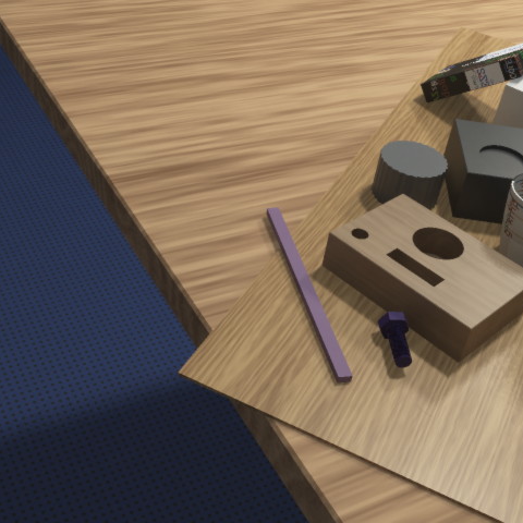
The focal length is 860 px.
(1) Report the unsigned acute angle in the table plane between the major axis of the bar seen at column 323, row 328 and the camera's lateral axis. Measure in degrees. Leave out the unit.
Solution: 76
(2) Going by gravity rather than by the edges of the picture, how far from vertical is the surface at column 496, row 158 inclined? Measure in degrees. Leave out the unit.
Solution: 90
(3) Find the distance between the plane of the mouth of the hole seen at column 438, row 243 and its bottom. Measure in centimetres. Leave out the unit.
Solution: 2.1
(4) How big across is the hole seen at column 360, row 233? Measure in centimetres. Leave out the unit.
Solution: 1.1
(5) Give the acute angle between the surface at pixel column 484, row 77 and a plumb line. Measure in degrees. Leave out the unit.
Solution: 0
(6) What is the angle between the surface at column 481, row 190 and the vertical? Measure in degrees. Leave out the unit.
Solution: 0
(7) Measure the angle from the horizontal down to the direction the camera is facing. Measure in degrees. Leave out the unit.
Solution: 39
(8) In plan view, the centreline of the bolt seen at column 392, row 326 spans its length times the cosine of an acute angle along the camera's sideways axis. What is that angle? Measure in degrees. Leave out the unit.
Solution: 86
